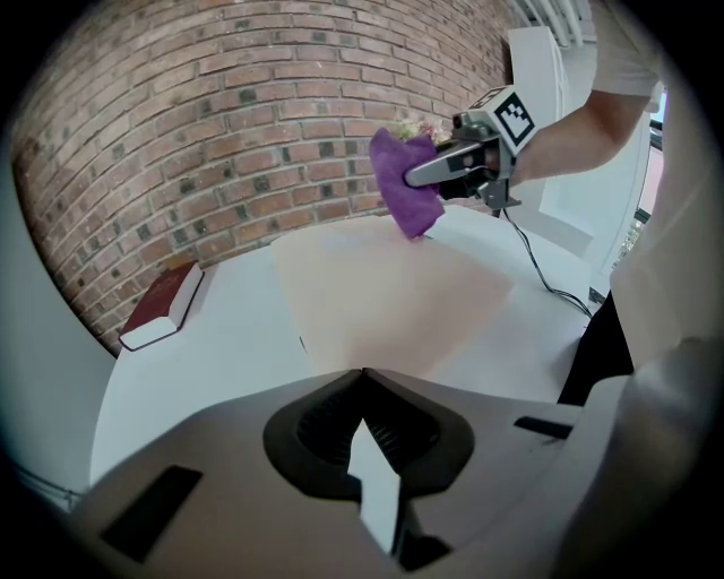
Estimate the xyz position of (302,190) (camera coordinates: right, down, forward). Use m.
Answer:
(-0.172, -0.284, 0.444)

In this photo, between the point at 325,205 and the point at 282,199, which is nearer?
the point at 282,199

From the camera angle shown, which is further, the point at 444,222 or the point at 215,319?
the point at 444,222

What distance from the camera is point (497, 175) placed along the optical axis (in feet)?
0.528

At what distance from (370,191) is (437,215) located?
1.317 feet

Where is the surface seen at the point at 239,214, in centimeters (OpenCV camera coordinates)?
(-33.9, -20.5, 39.4)

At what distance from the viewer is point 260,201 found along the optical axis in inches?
16.03

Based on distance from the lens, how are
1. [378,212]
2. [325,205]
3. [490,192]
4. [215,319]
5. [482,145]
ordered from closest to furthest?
[482,145] → [490,192] → [215,319] → [325,205] → [378,212]

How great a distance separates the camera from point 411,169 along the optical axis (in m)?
0.187

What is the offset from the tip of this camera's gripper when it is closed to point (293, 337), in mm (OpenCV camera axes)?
(-101, 13, 110)

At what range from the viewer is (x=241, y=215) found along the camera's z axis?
399 millimetres

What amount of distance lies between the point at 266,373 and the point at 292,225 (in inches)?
17.24

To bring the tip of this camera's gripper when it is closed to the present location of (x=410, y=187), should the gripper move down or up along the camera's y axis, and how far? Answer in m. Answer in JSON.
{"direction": "up", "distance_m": 0.188}

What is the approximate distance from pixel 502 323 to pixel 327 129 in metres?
0.604

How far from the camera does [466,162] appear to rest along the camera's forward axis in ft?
0.536

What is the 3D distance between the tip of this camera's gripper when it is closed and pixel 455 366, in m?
0.115

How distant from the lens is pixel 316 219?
513 millimetres

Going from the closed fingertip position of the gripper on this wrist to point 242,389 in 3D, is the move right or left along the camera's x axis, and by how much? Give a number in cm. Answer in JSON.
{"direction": "left", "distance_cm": 14.9}

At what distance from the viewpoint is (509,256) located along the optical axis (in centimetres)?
34.8

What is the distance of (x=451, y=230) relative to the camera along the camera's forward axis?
1.561ft

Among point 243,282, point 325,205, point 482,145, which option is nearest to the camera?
point 482,145

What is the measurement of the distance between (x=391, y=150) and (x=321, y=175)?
0.337 meters

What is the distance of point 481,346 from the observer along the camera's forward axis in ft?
0.596

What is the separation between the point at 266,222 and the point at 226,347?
0.376 metres

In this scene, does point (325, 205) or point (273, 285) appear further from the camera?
point (325, 205)

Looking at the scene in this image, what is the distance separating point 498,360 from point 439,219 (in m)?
0.512

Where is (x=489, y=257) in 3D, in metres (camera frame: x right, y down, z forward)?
(0.296, -0.073, 0.345)
